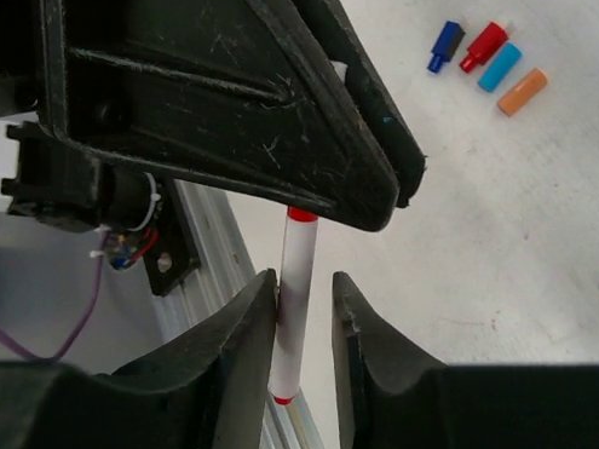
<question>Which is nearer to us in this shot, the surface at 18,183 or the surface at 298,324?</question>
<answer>The surface at 298,324.</answer>
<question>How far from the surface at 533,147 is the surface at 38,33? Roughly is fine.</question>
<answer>27 centimetres.</answer>
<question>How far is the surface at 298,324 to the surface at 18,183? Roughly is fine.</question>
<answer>33 centimetres.</answer>
